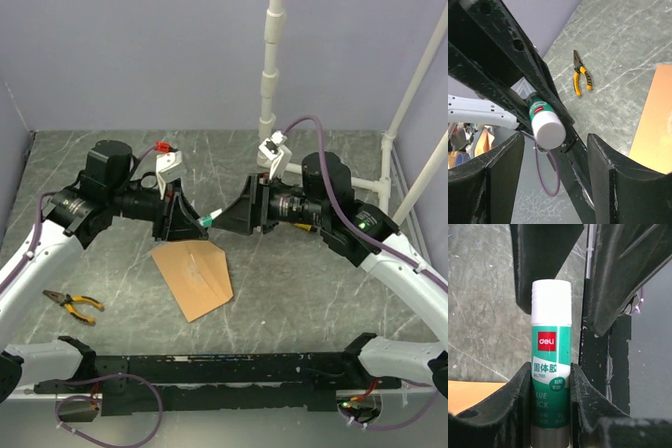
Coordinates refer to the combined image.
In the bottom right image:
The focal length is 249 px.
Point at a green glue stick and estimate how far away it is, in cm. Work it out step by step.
Pixel: (551, 359)
Opposite edges: (531, 365), (570, 366)
Span in pixels = √((570 − 531)² + (366 − 365)²) = 39 px
Real span ≈ 1.8 cm
Distance from the camera = focal length × real span ÷ span in pixels = 249 × 1.8 ÷ 39 = 11.5 cm
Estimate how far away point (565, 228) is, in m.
0.15
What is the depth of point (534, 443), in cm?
11.6
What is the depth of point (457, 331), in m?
0.44
